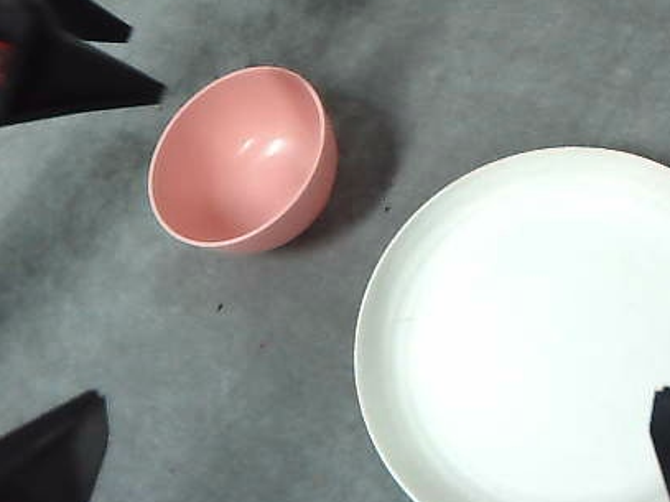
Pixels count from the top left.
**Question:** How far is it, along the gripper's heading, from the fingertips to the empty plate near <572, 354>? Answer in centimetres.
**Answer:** It's 21.5 centimetres.

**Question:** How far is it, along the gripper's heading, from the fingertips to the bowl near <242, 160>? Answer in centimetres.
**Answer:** It's 36.7 centimetres.

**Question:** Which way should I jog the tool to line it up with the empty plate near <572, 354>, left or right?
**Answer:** Easy: right.

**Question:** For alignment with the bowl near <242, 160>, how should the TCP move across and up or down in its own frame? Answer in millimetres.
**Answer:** To center the bowl near <242, 160> on the tool axis, the gripper moves 89 millimetres to the left and 58 millimetres down.

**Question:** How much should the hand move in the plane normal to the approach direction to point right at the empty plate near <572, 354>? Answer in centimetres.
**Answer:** To center the empty plate near <572, 354> on the tool axis, the gripper moves 9.5 centimetres to the right and 11.5 centimetres down.

